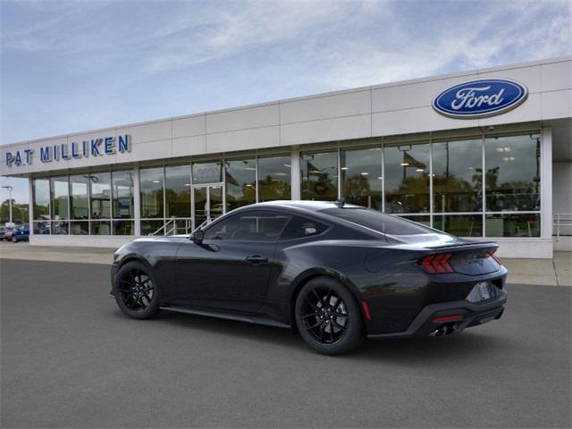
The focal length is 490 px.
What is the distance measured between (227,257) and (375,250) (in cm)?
171

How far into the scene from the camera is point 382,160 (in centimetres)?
1562

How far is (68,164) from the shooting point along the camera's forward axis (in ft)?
72.8

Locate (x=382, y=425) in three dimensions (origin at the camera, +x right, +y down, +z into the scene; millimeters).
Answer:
(603, 1313, 3066)

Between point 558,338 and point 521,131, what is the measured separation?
388 inches

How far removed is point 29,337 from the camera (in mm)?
5406

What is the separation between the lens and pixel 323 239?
4.80 metres

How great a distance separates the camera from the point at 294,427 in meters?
3.05

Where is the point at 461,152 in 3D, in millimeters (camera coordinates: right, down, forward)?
(5141, -1818, 14445)

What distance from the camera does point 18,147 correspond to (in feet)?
79.4

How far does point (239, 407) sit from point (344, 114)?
12.8m

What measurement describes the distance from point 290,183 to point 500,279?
12.9 metres

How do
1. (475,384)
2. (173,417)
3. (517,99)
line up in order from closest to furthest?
1. (173,417)
2. (475,384)
3. (517,99)

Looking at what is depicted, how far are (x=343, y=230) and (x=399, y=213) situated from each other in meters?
11.0

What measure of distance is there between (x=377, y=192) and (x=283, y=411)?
42.1 feet

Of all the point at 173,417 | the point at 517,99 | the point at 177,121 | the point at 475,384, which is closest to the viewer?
the point at 173,417

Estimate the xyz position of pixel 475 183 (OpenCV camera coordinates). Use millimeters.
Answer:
(5438, -887, 14195)

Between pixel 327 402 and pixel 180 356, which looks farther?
pixel 180 356

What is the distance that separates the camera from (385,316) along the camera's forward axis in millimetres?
4207

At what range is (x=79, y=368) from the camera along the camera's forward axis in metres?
4.25

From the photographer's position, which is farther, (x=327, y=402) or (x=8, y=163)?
(x=8, y=163)

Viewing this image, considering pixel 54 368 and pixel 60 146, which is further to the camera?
pixel 60 146

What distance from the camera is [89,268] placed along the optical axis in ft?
41.8
